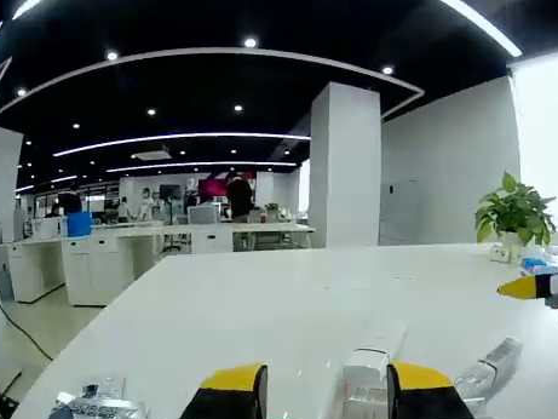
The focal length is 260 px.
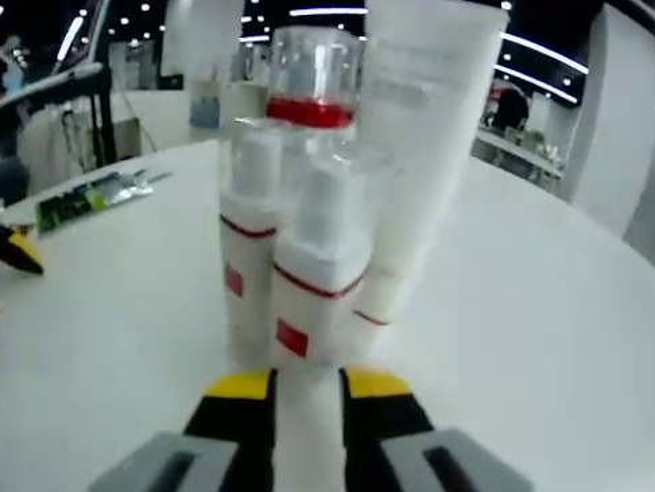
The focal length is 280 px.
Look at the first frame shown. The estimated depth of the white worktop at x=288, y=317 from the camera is 0.395 meters.
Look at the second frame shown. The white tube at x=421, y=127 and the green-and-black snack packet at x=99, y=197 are 0.369 meters apart.
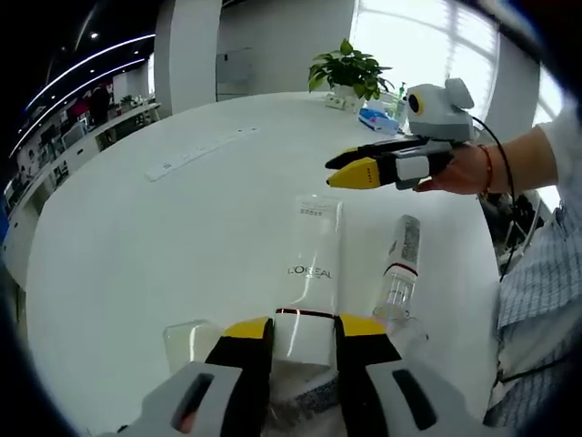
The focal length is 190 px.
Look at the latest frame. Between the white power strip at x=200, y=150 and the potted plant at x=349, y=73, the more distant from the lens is the potted plant.
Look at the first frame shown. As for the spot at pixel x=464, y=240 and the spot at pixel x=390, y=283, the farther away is the spot at pixel x=464, y=240.
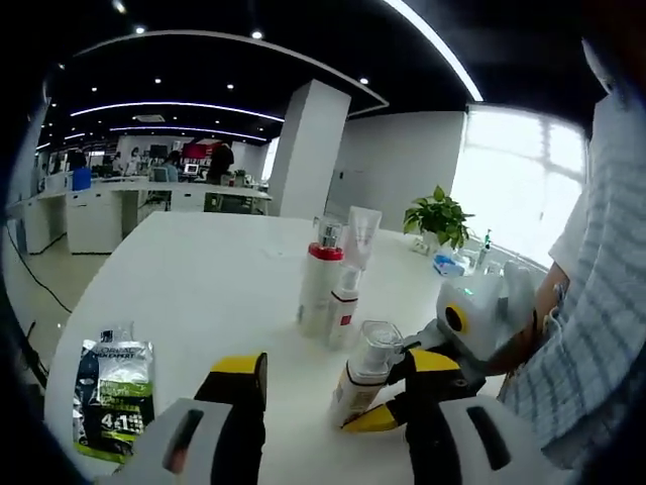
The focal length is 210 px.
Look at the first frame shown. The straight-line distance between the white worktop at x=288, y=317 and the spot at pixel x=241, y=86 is 3.397 meters.
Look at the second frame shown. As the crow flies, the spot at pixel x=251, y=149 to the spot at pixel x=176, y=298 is 0.135 meters.
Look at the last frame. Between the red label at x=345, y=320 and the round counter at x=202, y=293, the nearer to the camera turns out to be the red label.
